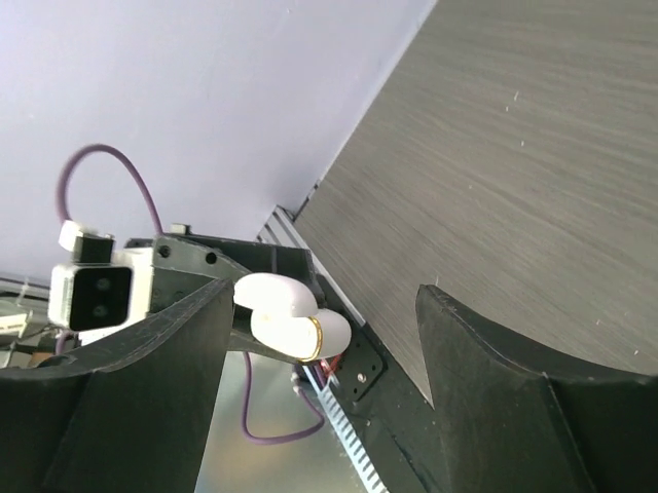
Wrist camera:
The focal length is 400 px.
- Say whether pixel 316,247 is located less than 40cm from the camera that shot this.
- No
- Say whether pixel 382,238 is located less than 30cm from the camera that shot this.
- No
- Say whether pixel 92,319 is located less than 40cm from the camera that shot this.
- Yes
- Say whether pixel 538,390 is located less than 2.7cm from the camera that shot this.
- No
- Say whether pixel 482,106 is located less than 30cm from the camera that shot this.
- No
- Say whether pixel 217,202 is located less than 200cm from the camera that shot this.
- Yes
